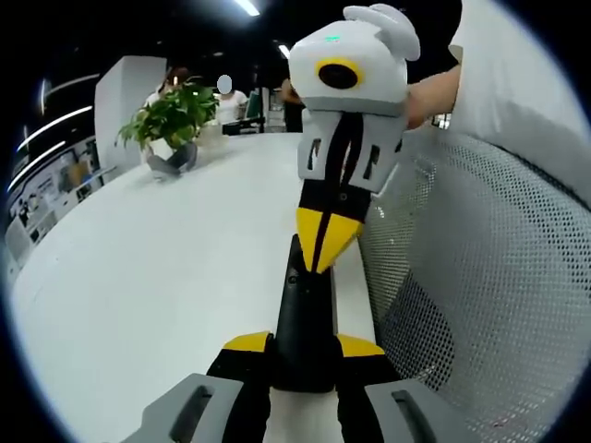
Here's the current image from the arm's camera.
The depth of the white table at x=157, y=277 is 6.4 inches.
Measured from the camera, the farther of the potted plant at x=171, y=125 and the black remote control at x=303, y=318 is the potted plant.
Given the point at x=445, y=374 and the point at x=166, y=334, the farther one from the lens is the point at x=166, y=334.
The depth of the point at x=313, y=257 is 5.6 inches.
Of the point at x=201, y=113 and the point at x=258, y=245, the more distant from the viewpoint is the point at x=201, y=113.
